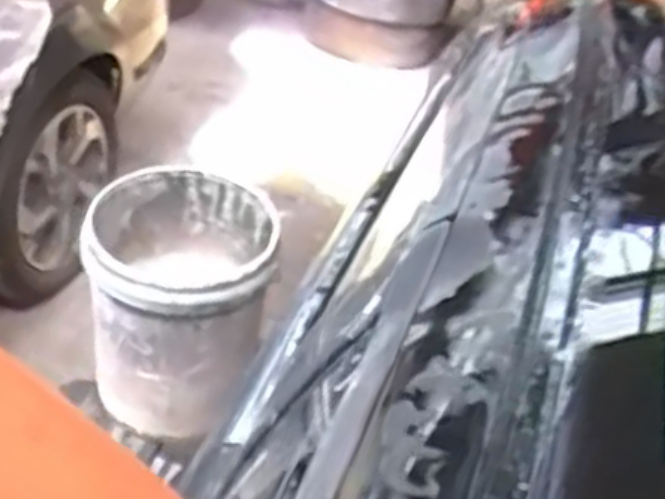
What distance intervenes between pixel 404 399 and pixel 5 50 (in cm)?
154.6

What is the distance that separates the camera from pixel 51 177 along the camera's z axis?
2.35 metres

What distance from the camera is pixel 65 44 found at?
83.43 inches

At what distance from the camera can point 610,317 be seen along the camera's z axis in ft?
5.16

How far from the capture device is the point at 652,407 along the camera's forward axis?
132.9 centimetres

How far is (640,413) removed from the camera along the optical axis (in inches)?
52.30

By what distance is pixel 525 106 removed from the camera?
2.860ft

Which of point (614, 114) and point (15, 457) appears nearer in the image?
point (15, 457)

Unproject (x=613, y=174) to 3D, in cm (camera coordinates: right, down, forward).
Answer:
(19.4, -5.2, 75.2)

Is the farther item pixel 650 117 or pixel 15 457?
pixel 650 117

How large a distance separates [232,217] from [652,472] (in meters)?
0.73

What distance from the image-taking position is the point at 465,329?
0.60 meters

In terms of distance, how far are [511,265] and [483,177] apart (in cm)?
14.7

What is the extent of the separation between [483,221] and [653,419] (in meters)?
0.72

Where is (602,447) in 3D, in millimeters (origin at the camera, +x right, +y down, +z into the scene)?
(332, 249, 1313)

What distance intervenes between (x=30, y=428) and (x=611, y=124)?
62.2 cm

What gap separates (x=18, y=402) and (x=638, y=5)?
3.045ft

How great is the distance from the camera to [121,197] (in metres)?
1.59

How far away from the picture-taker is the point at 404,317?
2.113 ft

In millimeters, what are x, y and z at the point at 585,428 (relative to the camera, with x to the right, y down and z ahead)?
(317, 230, 1343)
